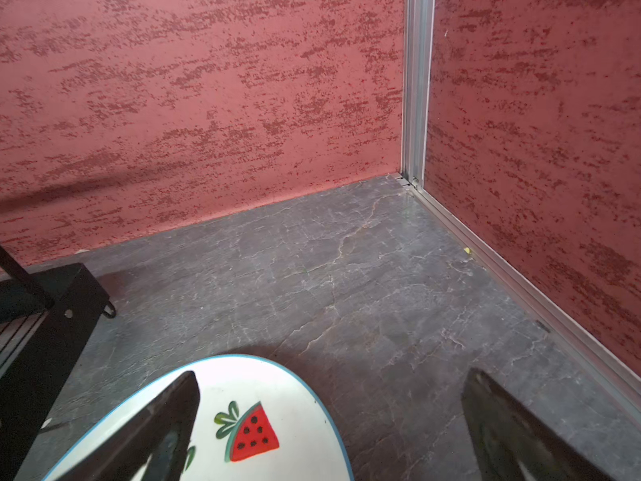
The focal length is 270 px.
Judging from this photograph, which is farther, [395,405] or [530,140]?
[530,140]

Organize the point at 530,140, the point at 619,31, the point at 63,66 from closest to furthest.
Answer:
1. the point at 619,31
2. the point at 530,140
3. the point at 63,66

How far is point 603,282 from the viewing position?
250 millimetres

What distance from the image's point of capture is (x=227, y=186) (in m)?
0.49

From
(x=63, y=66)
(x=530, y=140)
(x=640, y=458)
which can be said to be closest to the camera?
(x=640, y=458)

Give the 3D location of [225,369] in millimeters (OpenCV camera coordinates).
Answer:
(-77, 98, 225)

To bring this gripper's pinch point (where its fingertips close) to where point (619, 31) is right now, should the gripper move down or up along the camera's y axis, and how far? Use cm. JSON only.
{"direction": "up", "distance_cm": 19.5}

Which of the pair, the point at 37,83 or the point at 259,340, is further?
the point at 37,83

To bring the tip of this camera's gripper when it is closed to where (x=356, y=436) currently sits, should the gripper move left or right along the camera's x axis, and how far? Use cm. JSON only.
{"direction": "right", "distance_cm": 2.6}

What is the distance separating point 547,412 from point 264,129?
463 millimetres

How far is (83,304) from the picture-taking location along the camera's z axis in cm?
29.2

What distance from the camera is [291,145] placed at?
1.551 ft

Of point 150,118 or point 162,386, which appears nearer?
point 162,386

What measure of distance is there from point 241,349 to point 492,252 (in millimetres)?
356

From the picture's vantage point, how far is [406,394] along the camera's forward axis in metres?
0.22

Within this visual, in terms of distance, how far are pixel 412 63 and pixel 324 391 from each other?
0.46 meters

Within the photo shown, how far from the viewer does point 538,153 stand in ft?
0.92

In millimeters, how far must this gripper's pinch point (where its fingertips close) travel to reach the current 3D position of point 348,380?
154

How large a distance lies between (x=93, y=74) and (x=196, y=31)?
14.7cm

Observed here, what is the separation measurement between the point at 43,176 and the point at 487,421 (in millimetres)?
597

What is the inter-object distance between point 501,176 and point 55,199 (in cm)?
66.2

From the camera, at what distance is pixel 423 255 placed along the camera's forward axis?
331 millimetres

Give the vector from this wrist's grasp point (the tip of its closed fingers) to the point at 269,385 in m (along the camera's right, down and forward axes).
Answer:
(-0.041, 0.056, 0.116)

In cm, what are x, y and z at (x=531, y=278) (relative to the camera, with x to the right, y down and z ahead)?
(26.4, 4.4, 33.4)

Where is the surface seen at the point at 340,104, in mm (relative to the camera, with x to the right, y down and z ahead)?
(35, -216, 453)

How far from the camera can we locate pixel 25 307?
0.32 meters

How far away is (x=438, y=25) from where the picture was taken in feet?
1.25
